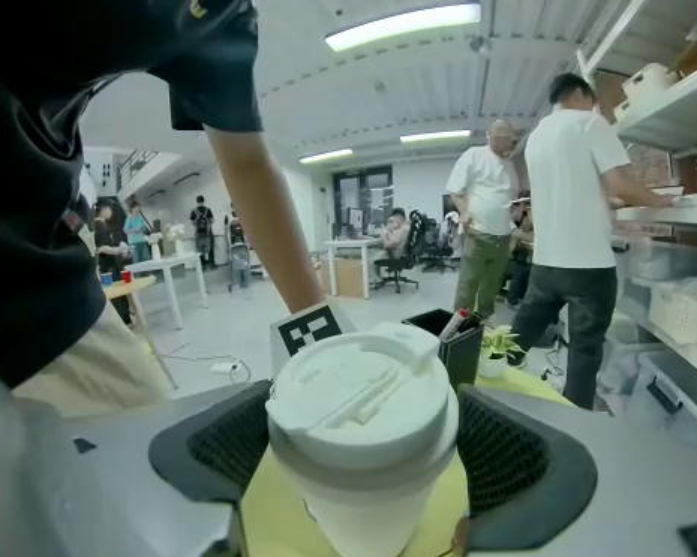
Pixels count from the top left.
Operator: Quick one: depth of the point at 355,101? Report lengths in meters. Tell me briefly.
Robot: 2.99 m or so.
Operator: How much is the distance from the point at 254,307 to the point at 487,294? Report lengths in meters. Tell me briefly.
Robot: approx 2.73 m
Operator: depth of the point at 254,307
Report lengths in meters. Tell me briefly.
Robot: The depth is 2.94 m.
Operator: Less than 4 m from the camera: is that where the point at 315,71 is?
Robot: Yes.
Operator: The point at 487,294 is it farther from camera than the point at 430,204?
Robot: No.
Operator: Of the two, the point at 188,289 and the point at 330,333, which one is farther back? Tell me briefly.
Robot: It would be the point at 188,289.
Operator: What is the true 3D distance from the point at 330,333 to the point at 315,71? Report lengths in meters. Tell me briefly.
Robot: My estimate is 3.31 m.
